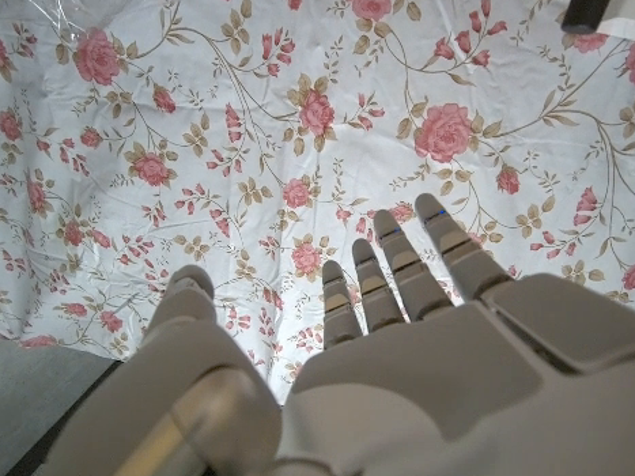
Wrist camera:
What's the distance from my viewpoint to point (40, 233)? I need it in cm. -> 70 cm.
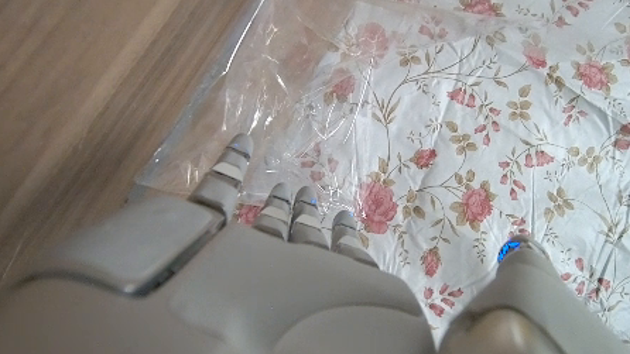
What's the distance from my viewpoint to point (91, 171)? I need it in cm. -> 20 cm.
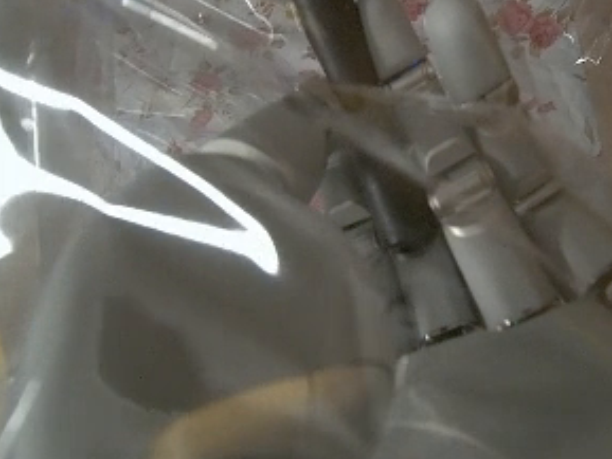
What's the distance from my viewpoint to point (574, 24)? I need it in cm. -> 54 cm.
